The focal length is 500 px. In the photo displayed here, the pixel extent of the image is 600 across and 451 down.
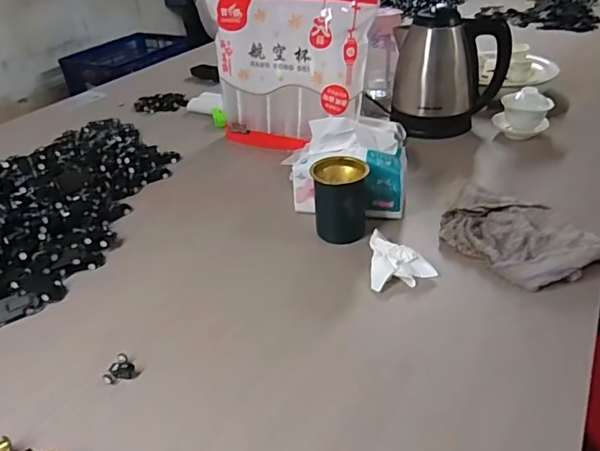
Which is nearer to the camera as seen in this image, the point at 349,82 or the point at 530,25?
the point at 349,82

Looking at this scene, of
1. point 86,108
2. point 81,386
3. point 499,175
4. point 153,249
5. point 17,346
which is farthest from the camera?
point 86,108

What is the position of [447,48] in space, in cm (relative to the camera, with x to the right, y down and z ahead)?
(27.1, -32.5, 91.0)

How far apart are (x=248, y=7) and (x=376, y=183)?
0.401 m

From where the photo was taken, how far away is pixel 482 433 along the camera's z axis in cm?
44.4

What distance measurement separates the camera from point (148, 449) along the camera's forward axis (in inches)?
18.06

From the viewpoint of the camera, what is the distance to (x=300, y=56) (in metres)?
0.848

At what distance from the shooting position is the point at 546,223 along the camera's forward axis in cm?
64.9

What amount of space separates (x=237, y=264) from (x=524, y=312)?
1.184ft

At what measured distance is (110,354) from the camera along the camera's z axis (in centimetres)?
55.9

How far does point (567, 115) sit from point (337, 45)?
0.516m

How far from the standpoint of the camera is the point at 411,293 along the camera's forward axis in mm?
611

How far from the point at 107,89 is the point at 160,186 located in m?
0.583

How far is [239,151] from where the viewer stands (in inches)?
36.58

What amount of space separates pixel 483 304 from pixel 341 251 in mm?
195

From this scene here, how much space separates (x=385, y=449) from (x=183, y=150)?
710 millimetres

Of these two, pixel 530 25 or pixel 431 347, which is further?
pixel 530 25

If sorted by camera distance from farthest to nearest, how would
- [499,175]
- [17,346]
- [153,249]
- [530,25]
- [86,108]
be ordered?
[530,25], [86,108], [499,175], [153,249], [17,346]

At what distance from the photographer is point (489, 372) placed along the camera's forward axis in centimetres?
50.1

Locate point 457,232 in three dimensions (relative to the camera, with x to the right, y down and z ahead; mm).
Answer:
(210, 9, 666)

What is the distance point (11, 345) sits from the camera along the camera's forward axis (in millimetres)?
582

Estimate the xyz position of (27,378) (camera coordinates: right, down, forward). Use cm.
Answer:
(-28.7, 16.0, 54.3)

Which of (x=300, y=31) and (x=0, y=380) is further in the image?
(x=300, y=31)
